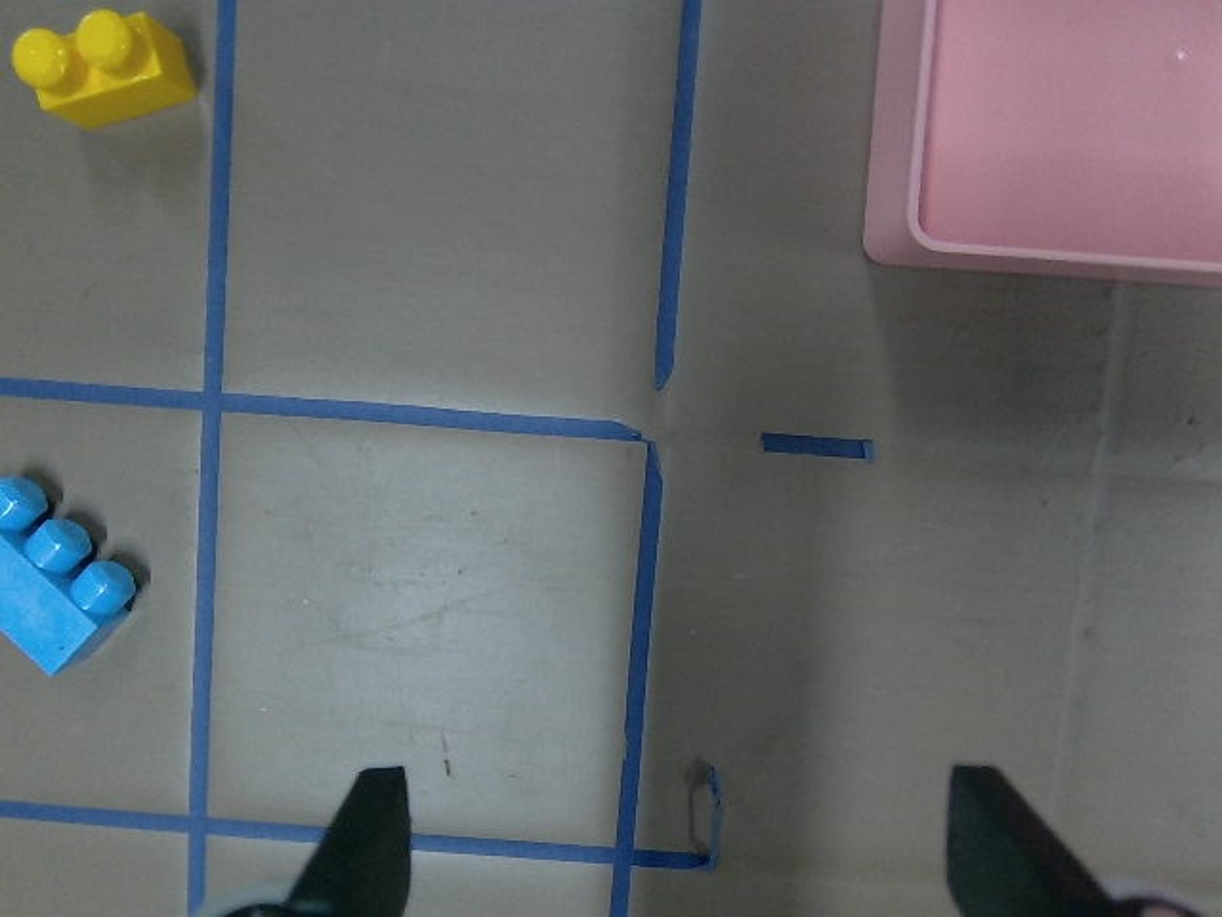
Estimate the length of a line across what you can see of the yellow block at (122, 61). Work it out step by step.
True size ≈ 7.1 cm
Opposite edges: (35, 87), (180, 45)
Size in the image = √((180 - 35)² + (87 - 45)²) = 151 px
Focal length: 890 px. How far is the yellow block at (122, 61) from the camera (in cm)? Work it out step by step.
Distance = focal length · true size / size in the image = 890 · 7.1 / 151 = 41.8 cm
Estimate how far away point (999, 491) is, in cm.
47.9
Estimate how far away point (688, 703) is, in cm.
49.0
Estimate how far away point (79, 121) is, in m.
0.450
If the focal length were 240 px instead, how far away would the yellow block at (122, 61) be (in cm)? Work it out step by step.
Distance = focal length · true size / size in the image = 240 · 7.1 / 151 = 11.3 cm
